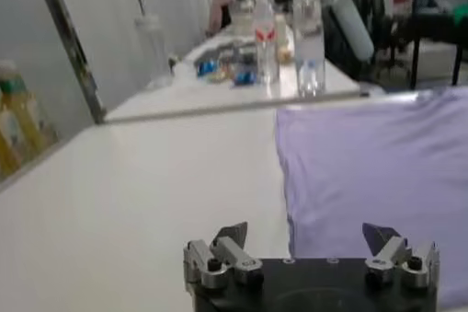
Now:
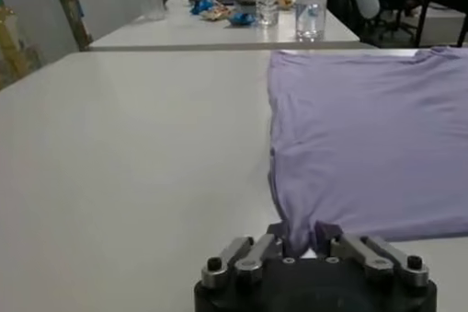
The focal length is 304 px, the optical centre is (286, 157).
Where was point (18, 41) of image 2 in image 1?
[38, 123]
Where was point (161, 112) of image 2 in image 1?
[175, 182]
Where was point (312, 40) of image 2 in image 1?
[314, 93]
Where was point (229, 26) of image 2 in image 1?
[234, 85]
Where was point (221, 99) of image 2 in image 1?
[232, 163]
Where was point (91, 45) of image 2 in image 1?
[106, 117]
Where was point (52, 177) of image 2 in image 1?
[71, 263]
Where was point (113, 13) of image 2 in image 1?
[123, 79]
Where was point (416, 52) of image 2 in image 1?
[416, 96]
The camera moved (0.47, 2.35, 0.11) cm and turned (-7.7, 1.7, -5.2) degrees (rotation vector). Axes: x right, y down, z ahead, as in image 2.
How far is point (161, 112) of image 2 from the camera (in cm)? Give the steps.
Same point in image 1: (175, 182)
Lens distortion: small
Corrected for the turn = (175, 182) rotated by (7.7, -1.7, 5.2) degrees = (165, 130)
Shift in y = 130 - 112 = 18 px
Pixels from centre = 130 - 157 = -27 px
Depth = (focal length * move down - pixels from centre * move ahead) / shift = (304 * 2.35 - (-27) * 0.11) / 18 = (714.4 - (-2.97)) / 18 = 717.37 / 18 = 39.9 cm
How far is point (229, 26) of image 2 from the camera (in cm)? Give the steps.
Same point in image 1: (234, 85)
Lens distortion: small
Corrected for the turn = (234, 85) rotated by (7.7, -1.7, 5.2) degrees = (231, 35)
Shift in y = 35 - 26 = 9 px, too small to triangulate
Depth by eye ~ 78.7 cm
